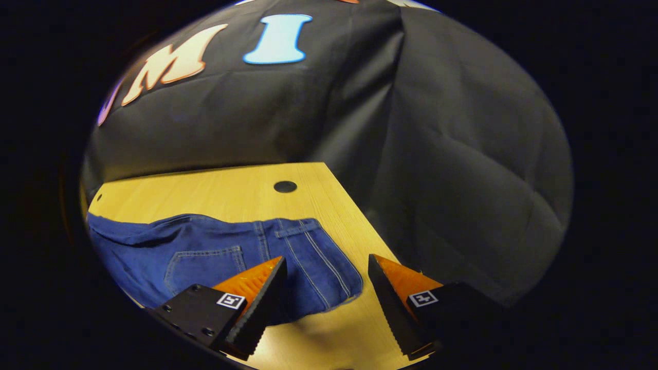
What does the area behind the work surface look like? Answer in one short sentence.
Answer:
It is covered with dark fabric-like material that has large colored letters on it.
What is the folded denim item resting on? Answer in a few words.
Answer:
A light wooden tabletop
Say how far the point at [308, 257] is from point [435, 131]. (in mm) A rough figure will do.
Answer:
569
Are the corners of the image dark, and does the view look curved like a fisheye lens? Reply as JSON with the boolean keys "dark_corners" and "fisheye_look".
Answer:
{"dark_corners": true, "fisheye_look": true}
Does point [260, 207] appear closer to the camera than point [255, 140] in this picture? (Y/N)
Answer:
Y
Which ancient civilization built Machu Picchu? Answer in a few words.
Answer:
The Inca
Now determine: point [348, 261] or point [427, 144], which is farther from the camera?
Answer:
point [427, 144]
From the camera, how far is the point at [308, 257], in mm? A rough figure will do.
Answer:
189
